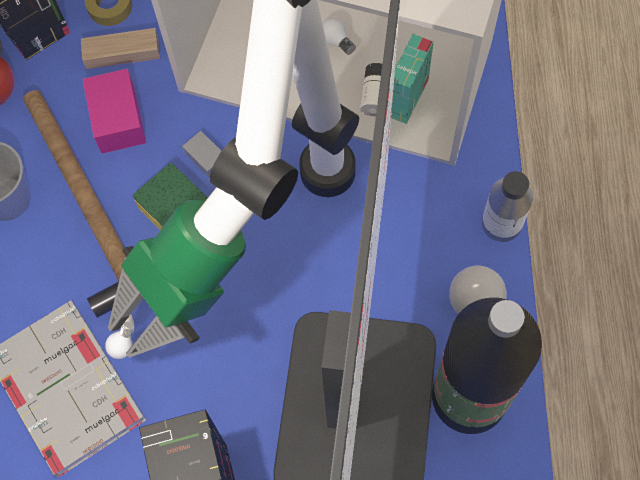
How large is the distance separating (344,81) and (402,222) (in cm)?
21.0

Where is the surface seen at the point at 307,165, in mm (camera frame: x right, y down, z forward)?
(-16, -92, 1289)

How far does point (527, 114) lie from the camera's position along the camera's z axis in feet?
7.60

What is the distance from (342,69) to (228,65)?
15.1 centimetres

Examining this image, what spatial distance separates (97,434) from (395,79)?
0.55m

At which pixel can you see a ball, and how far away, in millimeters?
(475, 286), 1192 millimeters

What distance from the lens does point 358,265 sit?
31.40 inches

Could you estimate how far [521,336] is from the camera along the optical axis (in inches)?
37.35

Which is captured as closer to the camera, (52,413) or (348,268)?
(52,413)

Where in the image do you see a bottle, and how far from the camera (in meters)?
[507,207], 1.199 meters

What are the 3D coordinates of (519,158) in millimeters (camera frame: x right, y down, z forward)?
(254, -104, 1324)

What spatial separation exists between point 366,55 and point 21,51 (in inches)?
17.98

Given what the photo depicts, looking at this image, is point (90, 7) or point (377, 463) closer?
point (377, 463)

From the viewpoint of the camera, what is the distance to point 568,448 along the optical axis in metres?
2.04

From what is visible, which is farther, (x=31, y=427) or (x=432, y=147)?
(x=432, y=147)

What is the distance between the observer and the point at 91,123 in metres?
1.31

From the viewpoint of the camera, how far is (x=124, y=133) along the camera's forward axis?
1.31 metres

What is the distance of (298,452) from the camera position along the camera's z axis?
46.58 inches

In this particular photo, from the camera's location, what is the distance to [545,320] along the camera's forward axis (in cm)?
213.8
